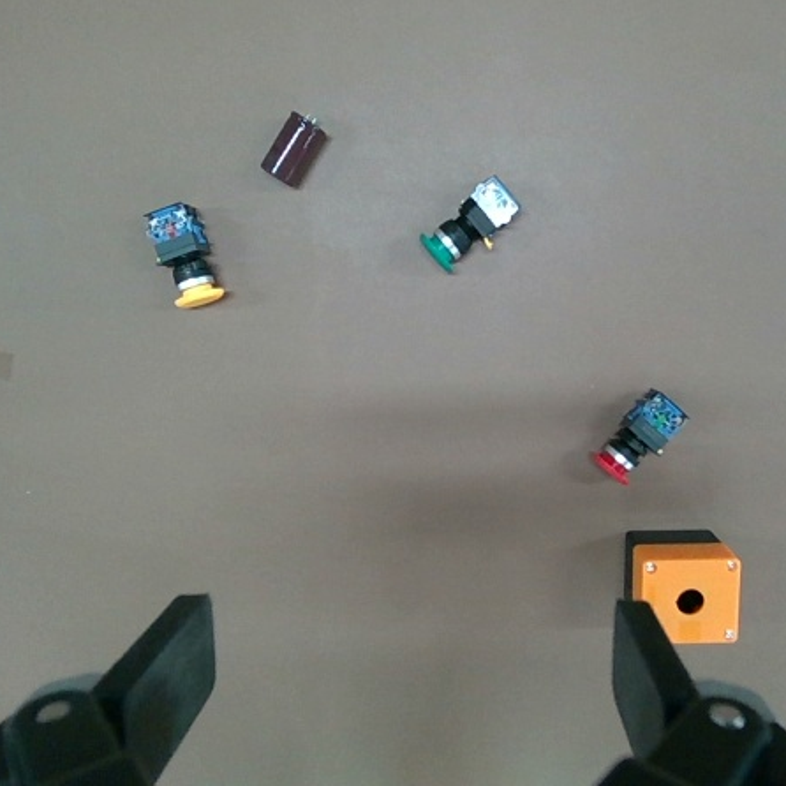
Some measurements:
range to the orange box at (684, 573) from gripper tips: 0.428m
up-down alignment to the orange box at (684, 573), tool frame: down: 0.146m
